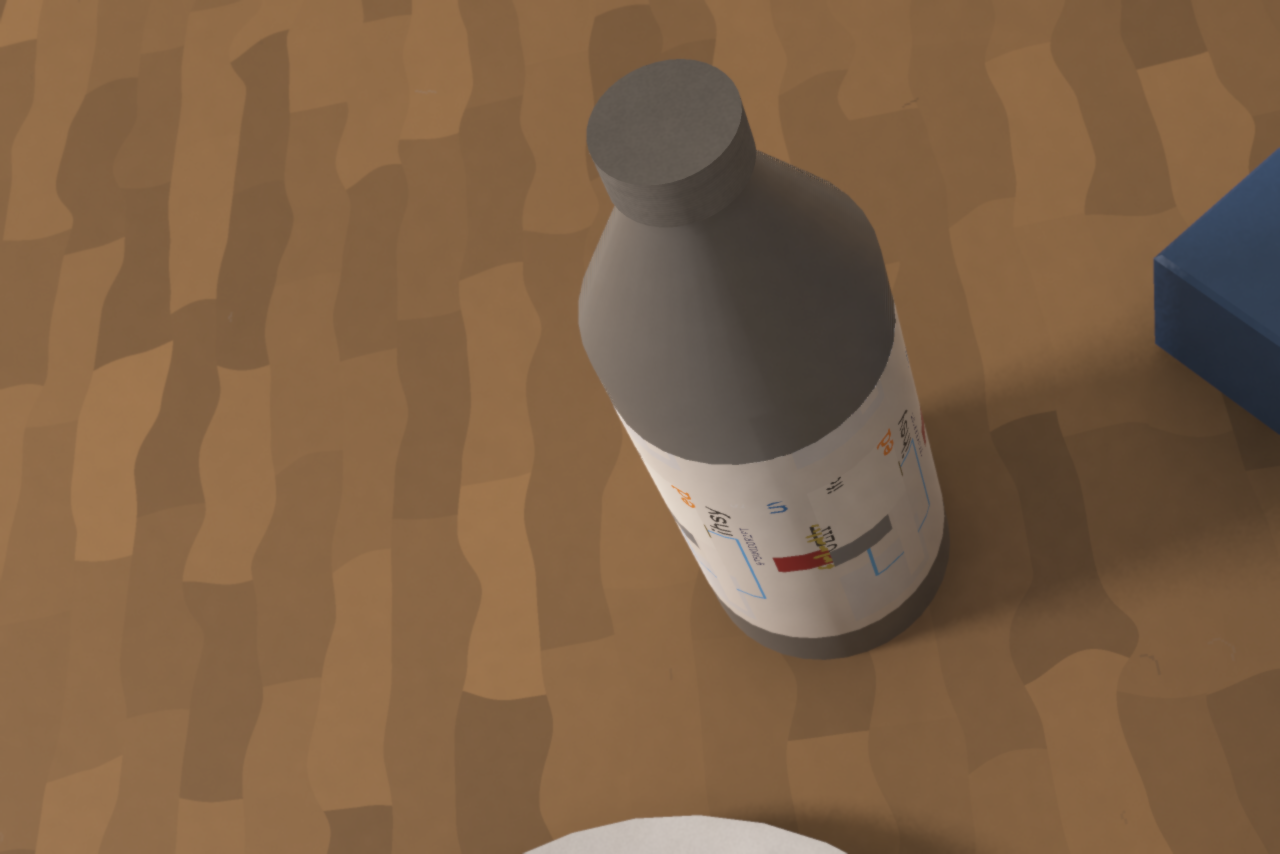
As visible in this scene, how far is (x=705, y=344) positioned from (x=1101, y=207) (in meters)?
0.208

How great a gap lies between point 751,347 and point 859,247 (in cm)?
3.4

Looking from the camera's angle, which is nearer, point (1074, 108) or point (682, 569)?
point (682, 569)

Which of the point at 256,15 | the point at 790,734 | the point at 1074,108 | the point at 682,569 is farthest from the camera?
the point at 256,15

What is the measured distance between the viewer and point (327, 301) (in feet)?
1.848

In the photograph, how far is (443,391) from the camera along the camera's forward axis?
20.95 inches

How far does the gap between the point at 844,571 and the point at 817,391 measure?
77 mm

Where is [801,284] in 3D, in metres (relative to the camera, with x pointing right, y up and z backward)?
(0.032, 0.028, -0.340)

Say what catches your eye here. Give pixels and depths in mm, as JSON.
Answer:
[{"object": "bottle", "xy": [760, 369], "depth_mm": 343}]

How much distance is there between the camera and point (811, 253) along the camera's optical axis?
34.1cm

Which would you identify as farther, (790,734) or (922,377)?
(922,377)

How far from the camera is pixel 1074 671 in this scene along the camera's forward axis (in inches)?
17.13

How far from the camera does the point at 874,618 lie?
438 millimetres

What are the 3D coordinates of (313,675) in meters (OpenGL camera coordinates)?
(-0.094, -0.071, -0.493)

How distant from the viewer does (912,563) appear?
43.1 centimetres

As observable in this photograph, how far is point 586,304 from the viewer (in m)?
0.365

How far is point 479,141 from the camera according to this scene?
58.1 cm

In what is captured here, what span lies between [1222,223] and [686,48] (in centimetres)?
20.7
